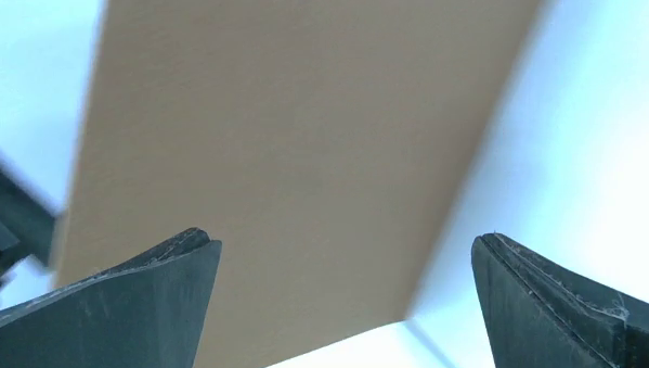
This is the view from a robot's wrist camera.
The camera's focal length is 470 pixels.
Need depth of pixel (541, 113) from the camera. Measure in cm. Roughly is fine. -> 36 centimeters
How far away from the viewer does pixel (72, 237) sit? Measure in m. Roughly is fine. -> 0.19 meters
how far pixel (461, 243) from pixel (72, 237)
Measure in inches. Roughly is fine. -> 12 inches
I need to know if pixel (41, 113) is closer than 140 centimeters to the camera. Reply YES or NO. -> YES
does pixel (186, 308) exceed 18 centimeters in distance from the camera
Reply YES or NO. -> NO
